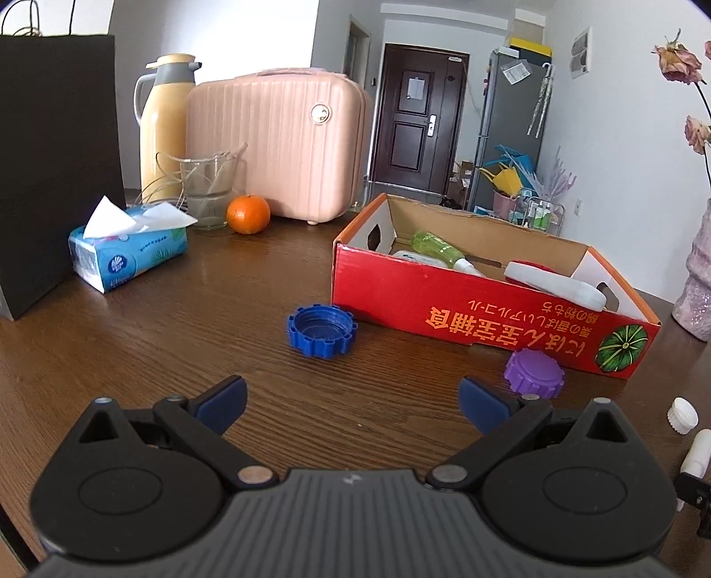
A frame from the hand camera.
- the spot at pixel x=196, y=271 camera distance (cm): 34.8
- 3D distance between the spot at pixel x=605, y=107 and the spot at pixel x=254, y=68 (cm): 262.4
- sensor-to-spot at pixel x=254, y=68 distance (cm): 227.3
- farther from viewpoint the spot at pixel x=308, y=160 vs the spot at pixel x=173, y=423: spot at pixel x=308, y=160
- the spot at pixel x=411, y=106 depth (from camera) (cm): 397.7
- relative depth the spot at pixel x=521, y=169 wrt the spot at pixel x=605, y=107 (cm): 89.6
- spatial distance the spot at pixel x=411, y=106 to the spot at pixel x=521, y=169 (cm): 261.8
